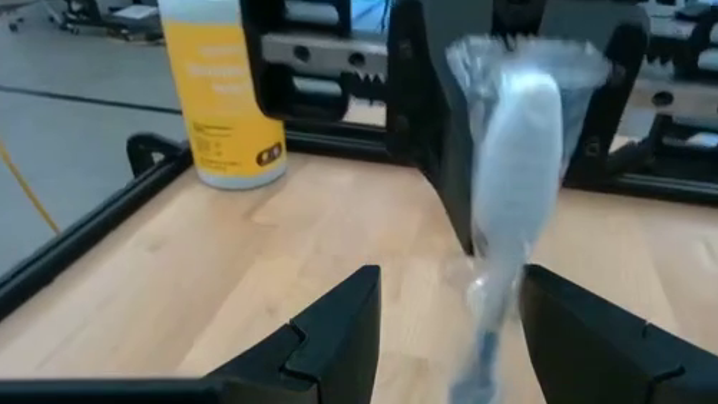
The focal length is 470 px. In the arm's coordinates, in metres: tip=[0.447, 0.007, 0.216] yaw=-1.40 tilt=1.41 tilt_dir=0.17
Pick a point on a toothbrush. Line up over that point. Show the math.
Toothbrush: at (506, 182)
Where the gripper would land: (447, 280)
Gap right in the image ~ 0.008 m
Gap up in the image ~ -0.006 m, ignoring height (the point only appears above the landing spot because of the viewpoint)
Image right, in the arm's axes = (cos(yaw), sin(yaw)) = (cos(-1.40), sin(-1.40)) = (0.170, -0.985)
Image up, in the arm's axes = (-sin(yaw), cos(yaw)) = (0.985, 0.170)
Move = gap right * image right + gap up * image up = 0.008 * (0.170, -0.985) + (-0.006) * (0.985, 0.170) = (-0.005, -0.009) m
New position = tip + move = (0.447, 0.007) + (-0.005, -0.009) = (0.442, -0.002) m
Distance to move = sqrt((-0.005)**2 + (-0.009)**2) = 0.010 m
Lined up to begin with (within 0.02 m)? 0.010 < 0.02, so yes
